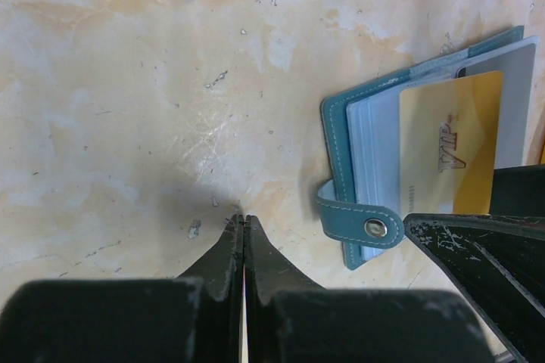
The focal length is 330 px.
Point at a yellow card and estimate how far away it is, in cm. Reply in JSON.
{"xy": [450, 110], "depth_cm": 17.2}
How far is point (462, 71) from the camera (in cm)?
18.1
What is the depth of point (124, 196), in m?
0.127
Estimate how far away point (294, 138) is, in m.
0.155
